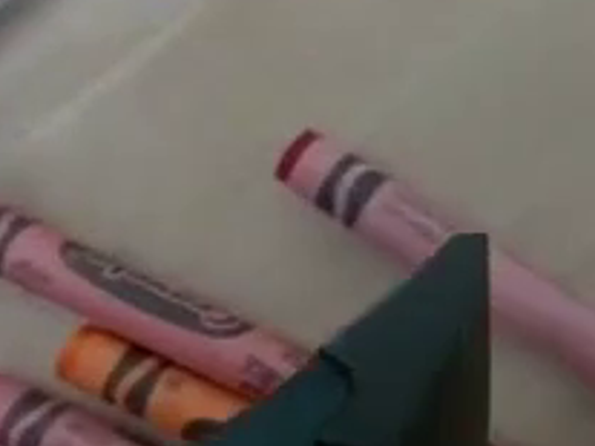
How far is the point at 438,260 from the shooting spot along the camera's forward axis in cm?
9.7

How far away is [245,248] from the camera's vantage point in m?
0.136

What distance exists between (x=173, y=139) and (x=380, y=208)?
32 mm

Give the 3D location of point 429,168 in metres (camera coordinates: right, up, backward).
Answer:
(0.018, 0.007, -0.127)

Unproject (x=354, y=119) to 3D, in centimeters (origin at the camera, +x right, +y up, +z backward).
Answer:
(0.8, 1.4, -13.0)

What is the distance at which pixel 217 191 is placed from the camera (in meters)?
0.137

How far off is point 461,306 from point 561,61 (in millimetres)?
50

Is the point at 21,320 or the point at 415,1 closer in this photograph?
the point at 415,1

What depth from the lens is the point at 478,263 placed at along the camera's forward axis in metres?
0.096

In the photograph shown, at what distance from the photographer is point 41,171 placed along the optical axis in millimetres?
145

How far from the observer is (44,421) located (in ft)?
0.471

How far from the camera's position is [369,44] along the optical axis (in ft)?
0.422

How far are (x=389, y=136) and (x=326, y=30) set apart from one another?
17 millimetres

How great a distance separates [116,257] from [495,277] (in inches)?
2.14

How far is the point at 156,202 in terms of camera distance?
14.0 centimetres

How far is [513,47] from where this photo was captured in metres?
0.122

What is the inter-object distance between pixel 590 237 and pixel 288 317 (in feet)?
0.142

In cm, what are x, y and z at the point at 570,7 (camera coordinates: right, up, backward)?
(3.6, 2.9, -11.9)

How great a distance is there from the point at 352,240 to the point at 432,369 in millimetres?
60

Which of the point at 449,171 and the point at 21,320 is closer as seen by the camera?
the point at 449,171
